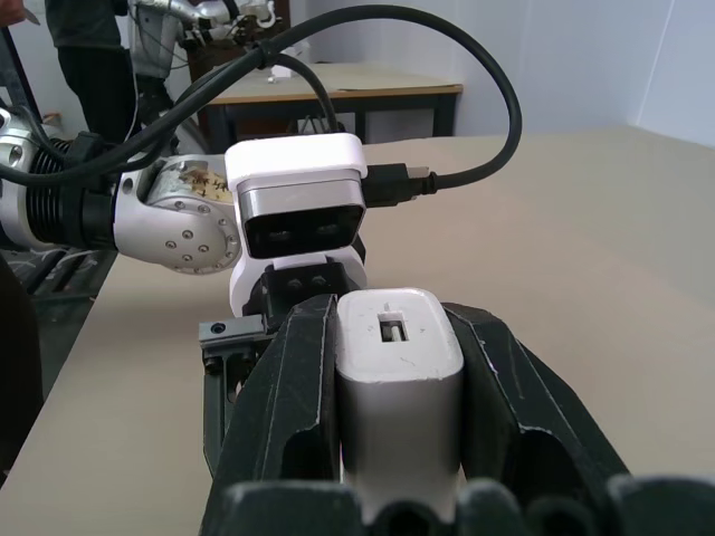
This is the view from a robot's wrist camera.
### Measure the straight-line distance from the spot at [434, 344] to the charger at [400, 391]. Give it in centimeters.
1.1 centimeters or so.

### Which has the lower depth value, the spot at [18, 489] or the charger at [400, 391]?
Going with the charger at [400, 391].

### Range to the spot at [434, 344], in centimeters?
Roughly 7.7 centimeters.

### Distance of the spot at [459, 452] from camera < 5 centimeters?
No

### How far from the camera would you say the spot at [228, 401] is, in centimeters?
Depth: 15.6 centimeters.

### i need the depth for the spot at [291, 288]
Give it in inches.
Depth: 7.5 inches.

